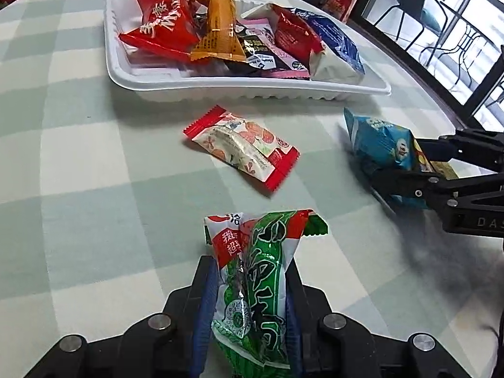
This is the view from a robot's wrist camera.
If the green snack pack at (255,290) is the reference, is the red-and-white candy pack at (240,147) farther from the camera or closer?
farther
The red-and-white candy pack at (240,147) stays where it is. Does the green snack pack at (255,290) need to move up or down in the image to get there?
up
